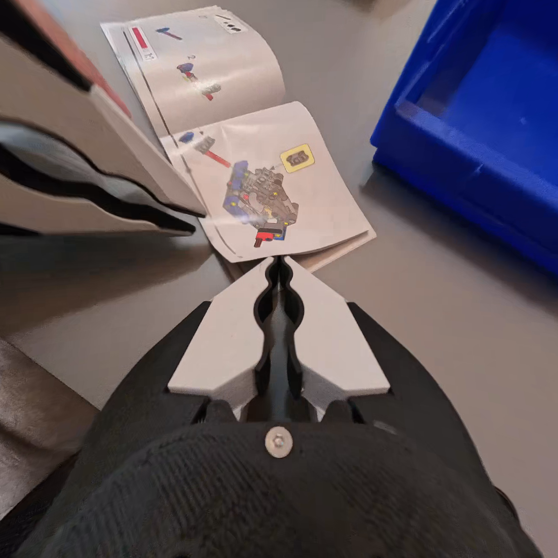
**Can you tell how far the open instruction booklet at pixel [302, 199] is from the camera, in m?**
Around 0.168 meters

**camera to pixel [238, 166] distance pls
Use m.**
Around 0.168 meters

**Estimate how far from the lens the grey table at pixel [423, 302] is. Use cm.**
Around 15.9 centimeters

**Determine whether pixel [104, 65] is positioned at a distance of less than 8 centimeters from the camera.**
No

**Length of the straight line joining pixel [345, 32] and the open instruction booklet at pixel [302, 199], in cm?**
Around 20.0 centimeters

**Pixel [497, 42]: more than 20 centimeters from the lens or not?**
Yes

